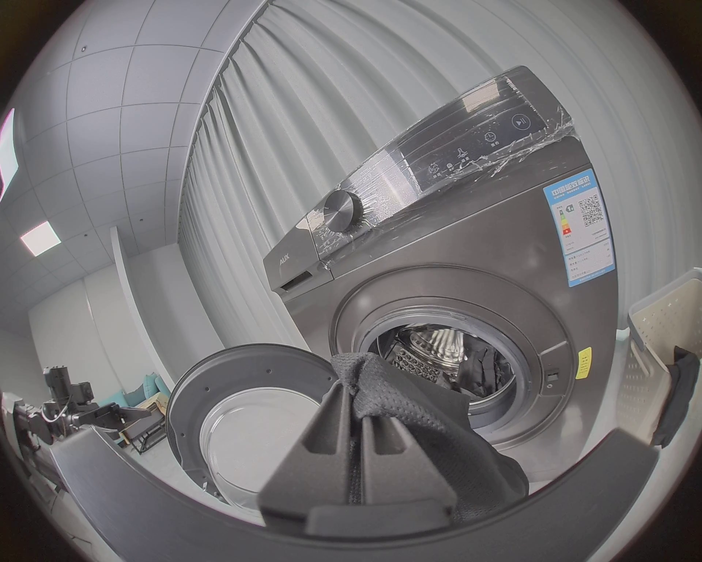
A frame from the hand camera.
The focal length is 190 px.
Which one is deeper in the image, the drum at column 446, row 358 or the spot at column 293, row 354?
The drum at column 446, row 358 is the more distant one.
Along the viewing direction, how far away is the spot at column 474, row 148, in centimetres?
The camera is 14.3 centimetres from the spot at column 474, row 148.
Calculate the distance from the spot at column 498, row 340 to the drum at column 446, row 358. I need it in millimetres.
My estimate is 470 millimetres.
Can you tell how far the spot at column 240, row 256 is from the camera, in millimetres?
It's roughly 1544 millimetres from the lens.
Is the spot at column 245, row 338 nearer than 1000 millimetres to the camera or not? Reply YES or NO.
NO.
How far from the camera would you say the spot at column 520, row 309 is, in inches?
The camera is 7.1 inches from the spot at column 520, row 309.
